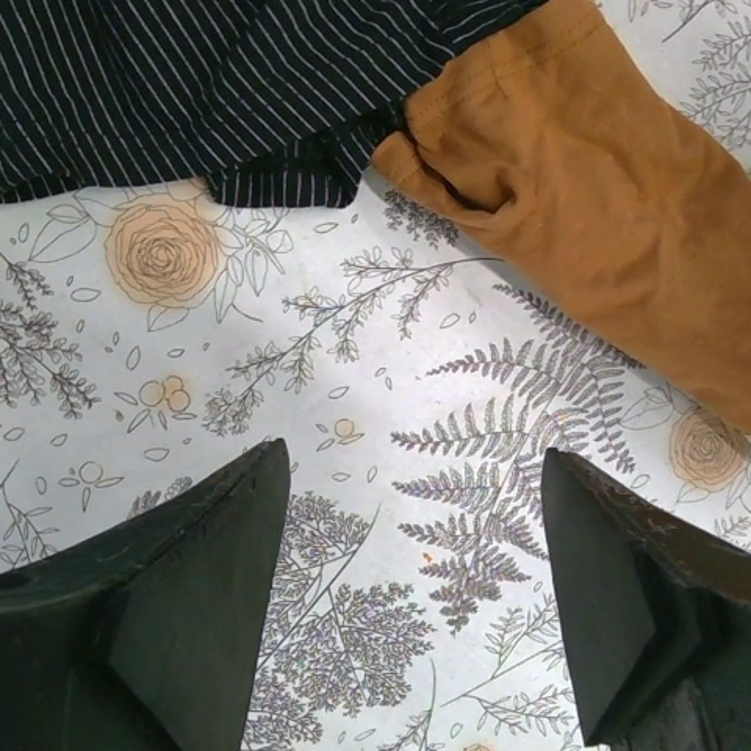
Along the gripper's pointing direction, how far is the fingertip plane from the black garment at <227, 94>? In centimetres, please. Approximately 13.4 cm
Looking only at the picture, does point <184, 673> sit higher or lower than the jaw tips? Lower
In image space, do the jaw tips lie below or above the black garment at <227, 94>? Below
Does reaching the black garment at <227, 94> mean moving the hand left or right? Left
